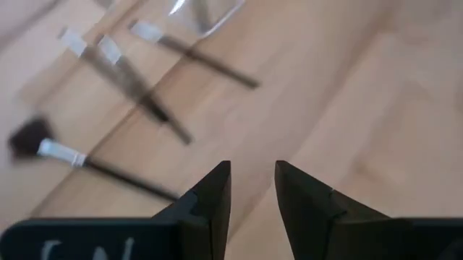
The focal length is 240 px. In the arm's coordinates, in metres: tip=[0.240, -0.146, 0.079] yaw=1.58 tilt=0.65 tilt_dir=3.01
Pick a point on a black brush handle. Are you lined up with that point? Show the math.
Black brush handle: pixel (171, 42)
Where the gripper would land if lowered vertically: (235, 185)
Offset right in the picture ≈ -0.062 m
Offset up in the picture ≈ 0.135 m
Picture right, in the arm's axes = (cos(yaw), sin(yaw)) = (cos(1.58), sin(1.58)) = (-0.009, 1.000)
Picture up, in the arm's axes = (-sin(yaw), cos(yaw)) = (-1.000, -0.009)
Move = offset right × picture right + offset up × picture up = -0.062 × (-0.009, 1.000) + 0.135 × (-1.000, -0.009) = (-0.134, -0.063) m
Goal = tip + move = (0.240, -0.146) + (-0.134, -0.063) = (0.106, -0.209) m
Length of the move = √((-0.134)² + (-0.063)²) = 0.148 m
Lined up (within 0.02 m)? 0.148 ≥ 0.02, so no
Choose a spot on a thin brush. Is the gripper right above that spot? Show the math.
Thin brush: pixel (152, 103)
Where the gripper would land if lowered vertically: (235, 185)
Offset right in the picture ≈ -0.074 m
Offset up in the picture ≈ 0.072 m
Picture right, in the arm's axes = (cos(yaw), sin(yaw)) = (cos(1.58), sin(1.58)) = (-0.009, 1.000)
Picture up, in the arm's axes = (-sin(yaw), cos(yaw)) = (-1.000, -0.009)
Move = offset right × picture right + offset up × picture up = -0.074 × (-0.009, 1.000) + 0.072 × (-1.000, -0.009) = (-0.071, -0.075) m
Goal = tip + move = (0.240, -0.146) + (-0.071, -0.075) = (0.169, -0.221) m
Length of the move = √((-0.071)² + (-0.075)²) = 0.103 m
Lined up (within 0.02 m)? 0.103 ≥ 0.02, so no
